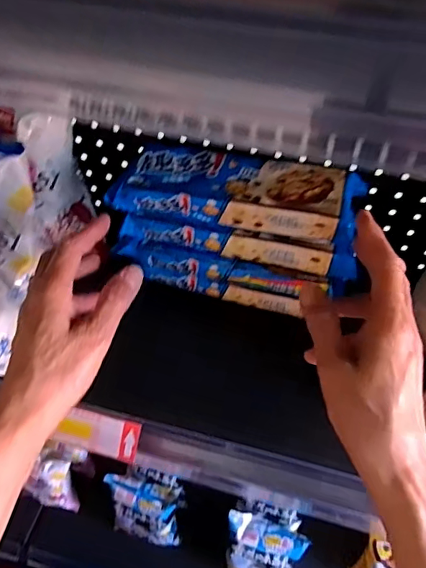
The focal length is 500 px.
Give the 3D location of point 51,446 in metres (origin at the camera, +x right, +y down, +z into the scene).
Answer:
(-0.296, 0.297, 0.936)

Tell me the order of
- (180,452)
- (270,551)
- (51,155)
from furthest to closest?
(180,452), (270,551), (51,155)

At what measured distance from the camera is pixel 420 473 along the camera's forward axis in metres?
0.30

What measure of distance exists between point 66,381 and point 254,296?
0.25 meters

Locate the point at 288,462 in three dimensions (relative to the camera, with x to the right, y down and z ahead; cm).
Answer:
(13.3, 31.2, 88.6)

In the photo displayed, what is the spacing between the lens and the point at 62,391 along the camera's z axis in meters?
0.32

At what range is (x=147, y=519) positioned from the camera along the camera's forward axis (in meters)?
0.86

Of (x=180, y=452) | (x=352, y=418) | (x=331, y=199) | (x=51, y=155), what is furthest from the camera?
(x=180, y=452)

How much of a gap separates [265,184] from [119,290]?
17.6 centimetres

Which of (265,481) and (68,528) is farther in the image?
(68,528)

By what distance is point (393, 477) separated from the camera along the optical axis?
0.957 ft

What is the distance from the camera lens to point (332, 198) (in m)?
0.44

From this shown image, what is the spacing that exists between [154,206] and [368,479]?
0.29 meters

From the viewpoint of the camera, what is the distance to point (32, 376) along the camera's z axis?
317 mm

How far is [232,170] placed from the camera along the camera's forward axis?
471 mm

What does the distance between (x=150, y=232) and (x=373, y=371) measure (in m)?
0.28

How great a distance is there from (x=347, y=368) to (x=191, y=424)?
2.180ft

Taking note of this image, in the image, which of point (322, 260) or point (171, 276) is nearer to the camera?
point (322, 260)

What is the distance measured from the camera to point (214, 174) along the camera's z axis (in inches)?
18.41

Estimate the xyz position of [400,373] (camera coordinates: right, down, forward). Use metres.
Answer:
(0.113, 0.054, 0.304)

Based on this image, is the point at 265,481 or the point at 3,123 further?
the point at 265,481

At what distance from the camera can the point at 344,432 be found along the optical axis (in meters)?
0.31

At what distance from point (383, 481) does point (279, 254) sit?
234mm
